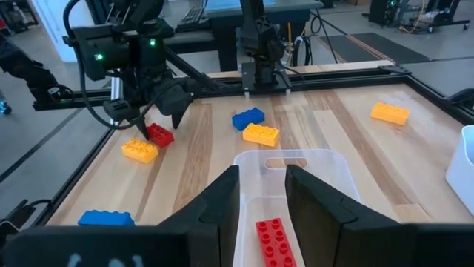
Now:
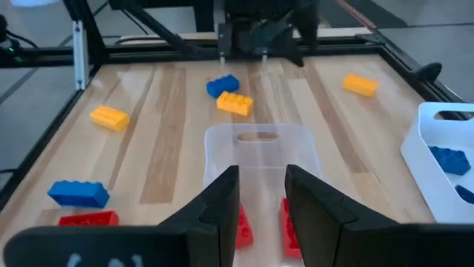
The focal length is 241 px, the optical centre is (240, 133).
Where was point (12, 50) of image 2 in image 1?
[59, 93]
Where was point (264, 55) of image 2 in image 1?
[288, 89]
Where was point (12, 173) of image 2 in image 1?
[47, 204]
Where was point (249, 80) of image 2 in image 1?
[273, 112]
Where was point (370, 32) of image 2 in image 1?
[393, 63]
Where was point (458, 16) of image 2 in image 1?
out of view
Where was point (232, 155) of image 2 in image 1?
[261, 184]
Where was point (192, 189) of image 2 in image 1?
hidden
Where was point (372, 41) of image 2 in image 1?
[396, 72]
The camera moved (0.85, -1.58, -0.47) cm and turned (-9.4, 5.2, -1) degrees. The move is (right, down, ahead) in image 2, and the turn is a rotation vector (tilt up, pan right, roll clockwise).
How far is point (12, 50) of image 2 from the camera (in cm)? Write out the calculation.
Same point in image 1: (59, 93)
Lens distortion: small
Corrected for the turn = (59, 93) rotated by (9.4, -5.2, 1) degrees = (14, 42)
Shift in y = 42 − 50 = -8 px, too small to triangulate
Depth by eye ≈ 59.4 cm
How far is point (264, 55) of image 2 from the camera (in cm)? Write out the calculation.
Same point in image 1: (288, 89)
Lens distortion: small
Corrected for the turn = (288, 89) rotated by (9.4, -5.2, 1) degrees = (268, 48)
Shift in y = 48 − 55 = -7 px, too small to triangulate
Depth by eye ≈ 60.8 cm
